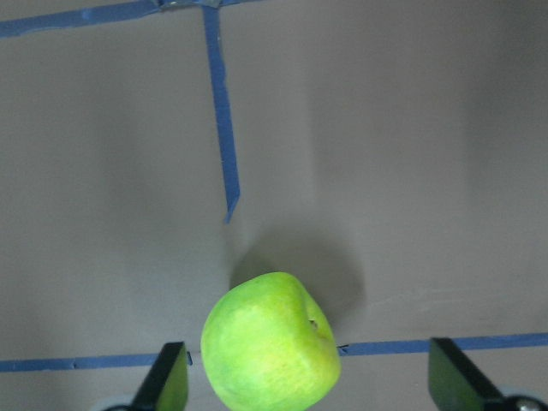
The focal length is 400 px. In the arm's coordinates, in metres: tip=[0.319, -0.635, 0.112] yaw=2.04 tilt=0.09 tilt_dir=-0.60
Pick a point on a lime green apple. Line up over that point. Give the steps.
Lime green apple: pixel (271, 355)
Going straight down, the gripper lands at: (305, 265)
Offset right in the picture ≈ -0.018 m
Offset up in the picture ≈ -0.027 m
Picture right, in the arm's axes = (cos(yaw), sin(yaw)) = (cos(2.04), sin(2.04)) = (-0.452, 0.892)
Picture up, in the arm's axes = (-sin(yaw), cos(yaw)) = (-0.892, -0.452)
Move = offset right * picture right + offset up * picture up = -0.018 * (-0.452, 0.892) + (-0.027) * (-0.892, -0.452) = (0.032, -0.004) m
Target = tip + move = (0.319, -0.635) + (0.032, -0.004) = (0.351, -0.639) m
Distance to move = sqrt(0.032^2 + (-0.004)^2) = 0.032 m
Lined up before moving (within 0.02 m)? 0.032 >= 0.02, so no
